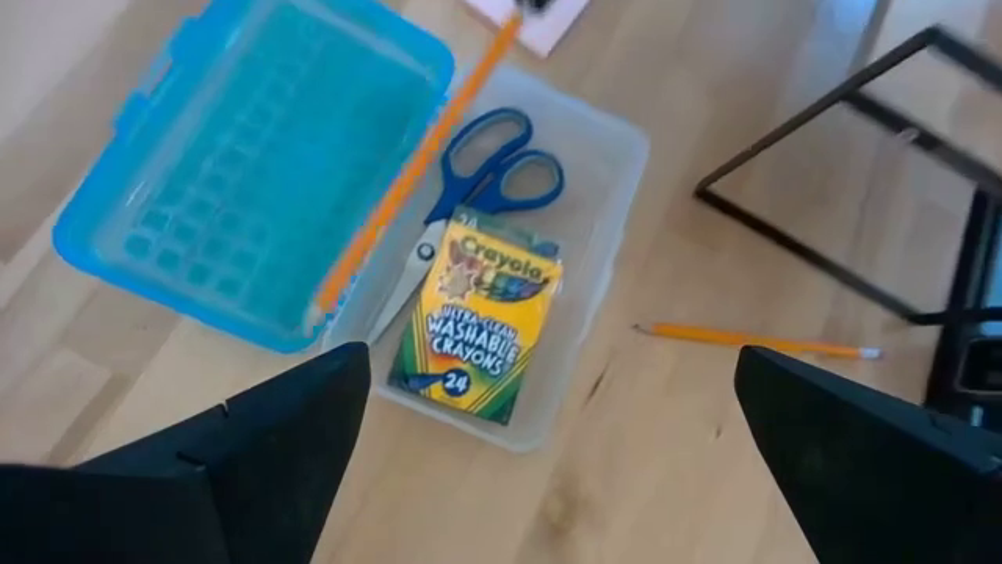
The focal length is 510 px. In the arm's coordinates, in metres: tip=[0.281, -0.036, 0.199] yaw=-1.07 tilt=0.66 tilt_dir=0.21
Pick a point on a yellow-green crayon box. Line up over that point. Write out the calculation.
Yellow-green crayon box: at (492, 282)
Where the gripper would land: (454, 411)
Gap right in the picture ≈ 0.018 m
Gap up in the picture ≈ 0.071 m
Picture right, in the arm's axes = (cos(yaw), sin(yaw)) = (cos(-1.07), sin(-1.07)) = (0.480, -0.877)
Picture up, in the arm's axes = (-sin(yaw), cos(yaw)) = (0.877, 0.480)
Move = gap right · picture right + gap up · picture up = 0.018 · (0.480, -0.877) + 0.071 · (0.877, 0.480) = (0.071, 0.018) m
Goal = tip + move = (0.281, -0.036) + (0.071, 0.018) = (0.352, -0.018) m
Distance to move = √(0.071² + 0.018²) = 0.073 m
Lined up before moving (within 0.02 m)? 0.073 ≥ 0.02, so no
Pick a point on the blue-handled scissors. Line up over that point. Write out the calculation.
Blue-handled scissors: at (475, 190)
Where the gripper would land: (454, 411)
Gap right in the picture ≈ 0.012 m
Gap up in the picture ≈ 0.142 m
Picture right, in the arm's axes = (cos(yaw), sin(yaw)) = (cos(-1.07), sin(-1.07)) = (0.480, -0.877)
Picture up, in the arm's axes = (-sin(yaw), cos(yaw)) = (0.877, 0.480)
Move = gap right · picture right + gap up · picture up = 0.012 · (0.480, -0.877) + 0.142 · (0.877, 0.480) = (0.130, 0.058) m
Goal = tip + move = (0.281, -0.036) + (0.130, 0.058) = (0.411, 0.022) m
Distance to move = √(0.130² + 0.058²) = 0.142 m
Lined up before moving (within 0.02 m)? 0.142 ≥ 0.02, so no
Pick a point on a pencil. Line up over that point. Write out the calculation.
Pencil: at (663, 329)
Where the gripper would land: (454, 411)
Gap right in the picture ≈ 0.142 m
Gap up in the picture ≈ 0.056 m
Picture right, in the arm's axes = (cos(yaw), sin(yaw)) = (cos(-1.07), sin(-1.07)) = (0.480, -0.877)
Picture up, in the arm's axes = (-sin(yaw), cos(yaw)) = (0.877, 0.480)
Move = gap right · picture right + gap up · picture up = 0.142 · (0.480, -0.877) + 0.056 · (0.877, 0.480) = (0.117, -0.098) m
Goal = tip + move = (0.281, -0.036) + (0.117, -0.098) = (0.398, -0.134) m
Distance to move = √(0.117² + (-0.098)²) = 0.153 m
Lined up before moving (within 0.02 m)? 0.153 ≥ 0.02, so no
